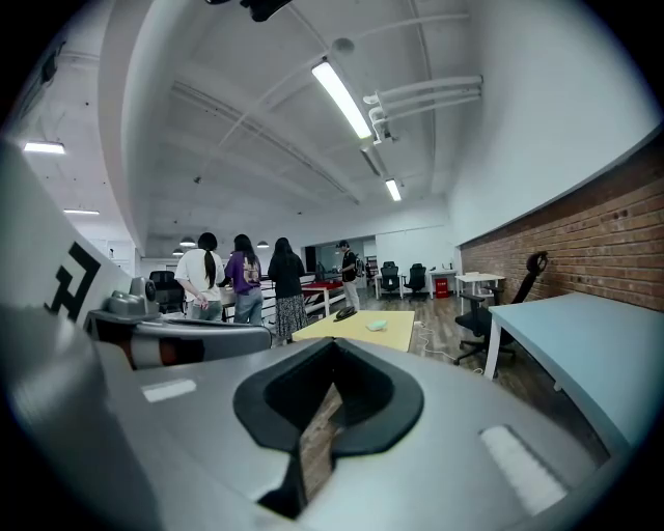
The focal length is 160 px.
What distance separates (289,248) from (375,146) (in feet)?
6.580

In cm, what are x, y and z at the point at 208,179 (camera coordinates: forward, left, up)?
(307.9, 324.8, 205.2)

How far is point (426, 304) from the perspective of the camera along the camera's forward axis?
351.0cm

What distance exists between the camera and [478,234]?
218.1cm

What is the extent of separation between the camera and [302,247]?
625.4 centimetres

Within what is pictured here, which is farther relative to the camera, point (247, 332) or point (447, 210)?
point (447, 210)

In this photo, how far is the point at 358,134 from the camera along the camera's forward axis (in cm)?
180.7

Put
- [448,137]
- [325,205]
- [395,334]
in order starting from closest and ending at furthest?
[395,334] < [448,137] < [325,205]

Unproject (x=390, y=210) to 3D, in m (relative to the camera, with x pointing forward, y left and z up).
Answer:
(5.038, -1.870, 1.717)

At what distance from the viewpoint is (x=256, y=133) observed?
2.058 meters

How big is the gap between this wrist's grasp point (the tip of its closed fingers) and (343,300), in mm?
5242

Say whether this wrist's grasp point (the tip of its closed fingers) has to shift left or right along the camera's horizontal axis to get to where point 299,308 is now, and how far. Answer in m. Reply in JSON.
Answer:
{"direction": "left", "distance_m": 0.491}

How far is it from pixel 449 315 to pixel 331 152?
4037 mm

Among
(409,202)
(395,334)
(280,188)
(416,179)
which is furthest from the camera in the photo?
(409,202)

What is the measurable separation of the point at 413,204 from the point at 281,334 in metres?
5.124

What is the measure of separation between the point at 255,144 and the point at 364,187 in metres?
3.101

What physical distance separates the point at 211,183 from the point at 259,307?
3828mm

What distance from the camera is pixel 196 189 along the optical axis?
329.0 centimetres

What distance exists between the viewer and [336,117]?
2.002 metres

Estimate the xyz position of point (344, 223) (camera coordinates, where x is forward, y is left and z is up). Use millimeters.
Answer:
(5781, -351, 1389)

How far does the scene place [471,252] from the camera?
2.960 meters

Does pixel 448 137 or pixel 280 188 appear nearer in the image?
pixel 448 137

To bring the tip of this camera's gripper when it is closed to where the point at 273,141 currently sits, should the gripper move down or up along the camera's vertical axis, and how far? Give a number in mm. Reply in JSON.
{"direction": "up", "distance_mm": 2200}

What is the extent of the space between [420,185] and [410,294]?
129.53 inches

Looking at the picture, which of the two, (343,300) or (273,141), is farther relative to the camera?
(343,300)

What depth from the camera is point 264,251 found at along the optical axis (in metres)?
6.260

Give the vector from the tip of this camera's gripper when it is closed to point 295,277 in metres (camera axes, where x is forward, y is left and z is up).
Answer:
(2.001, 0.549, -0.181)
